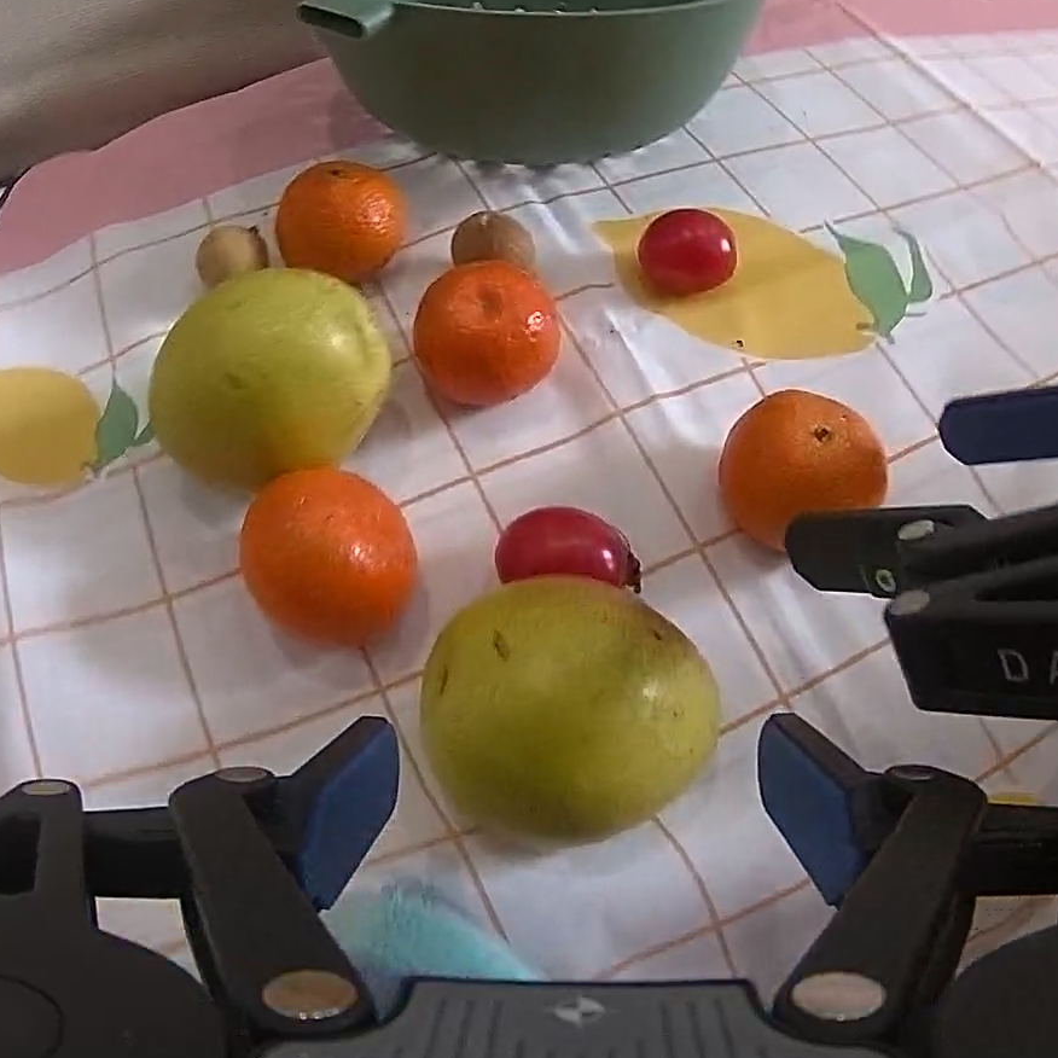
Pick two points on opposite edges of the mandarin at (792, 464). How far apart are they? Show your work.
Real span: about 4.8 cm
Edge pixels: (720, 500), (872, 426)
Span in the image = sqrt((872 - 720)^2 + (500 - 426)^2) = 169 px
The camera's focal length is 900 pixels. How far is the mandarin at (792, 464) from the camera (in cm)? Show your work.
Depth = focal length * real span / span in the image = 900 * 4.8 / 169 = 25.6 cm
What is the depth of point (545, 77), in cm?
26.1
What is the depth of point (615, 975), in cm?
19.8
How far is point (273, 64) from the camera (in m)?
0.398
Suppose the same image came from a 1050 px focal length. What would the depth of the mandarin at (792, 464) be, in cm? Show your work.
Depth = focal length * real span / span in the image = 1050 * 4.8 / 169 = 29.8 cm
